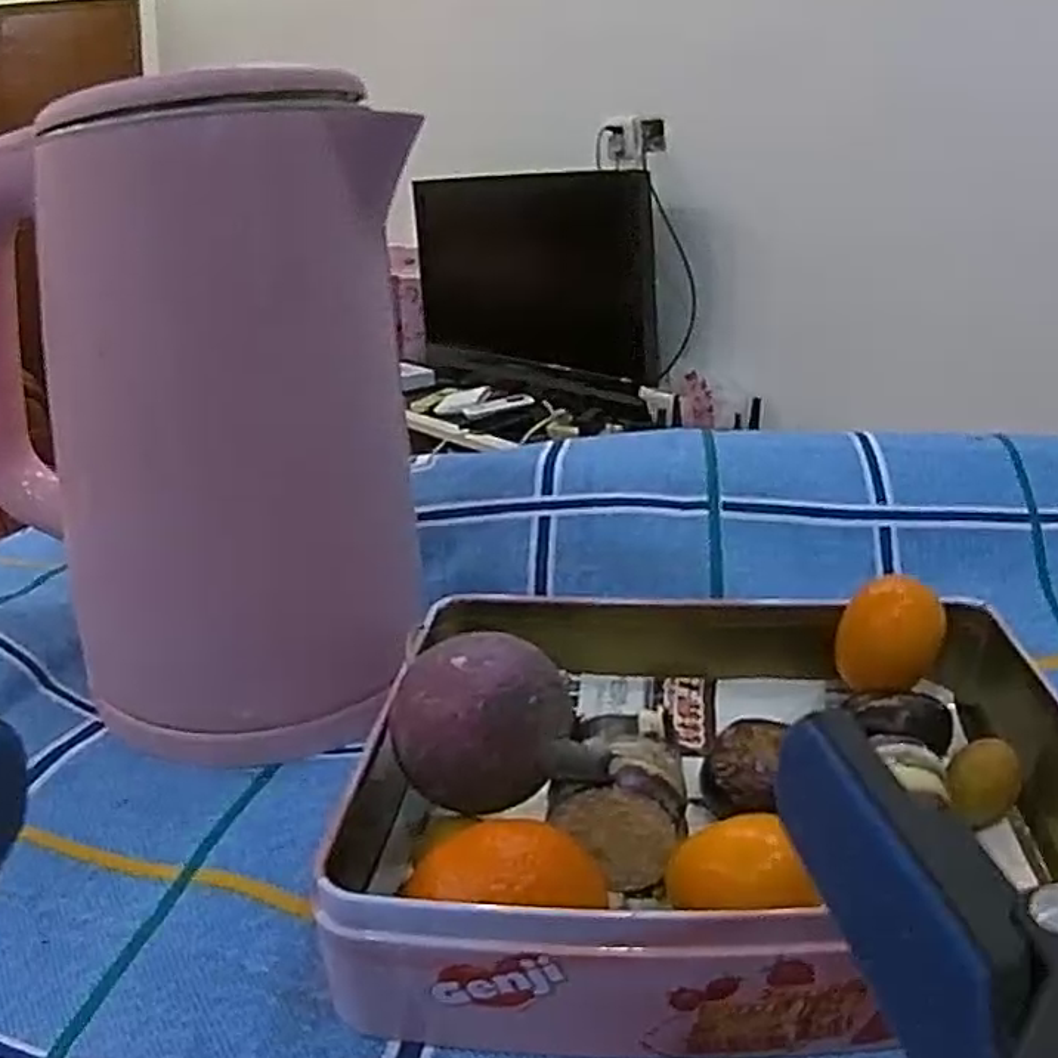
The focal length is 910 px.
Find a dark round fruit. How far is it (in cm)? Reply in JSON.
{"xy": [478, 714], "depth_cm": 22.3}
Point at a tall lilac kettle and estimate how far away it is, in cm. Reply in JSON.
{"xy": [231, 500], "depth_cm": 28.5}
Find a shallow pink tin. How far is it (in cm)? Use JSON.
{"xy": [436, 974], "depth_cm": 17.4}
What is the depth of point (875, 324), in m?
1.462
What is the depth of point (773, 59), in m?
1.496
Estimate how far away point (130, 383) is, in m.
0.276
